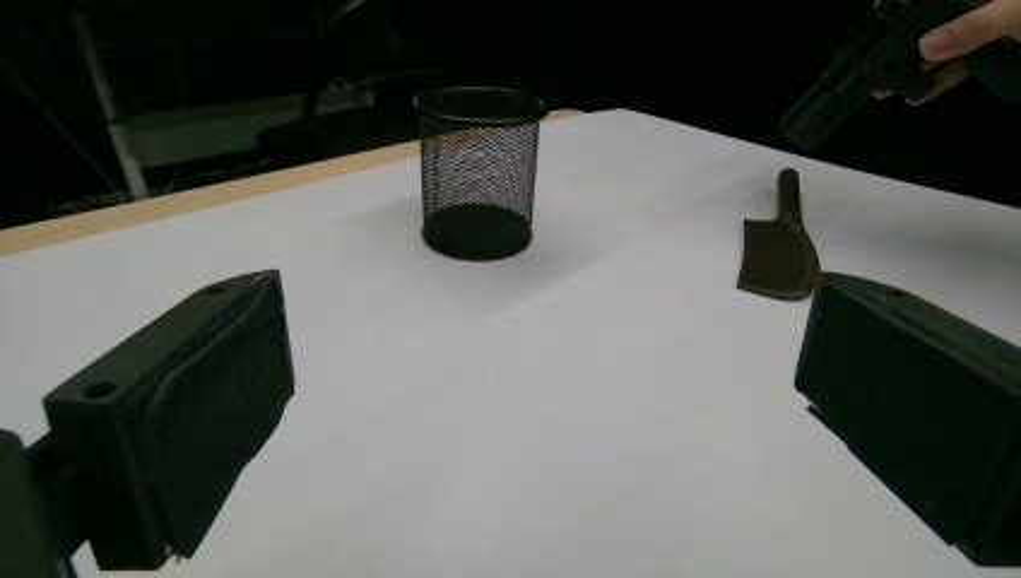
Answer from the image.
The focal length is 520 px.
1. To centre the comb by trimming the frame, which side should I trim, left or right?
left
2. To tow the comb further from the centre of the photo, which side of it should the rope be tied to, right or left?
right
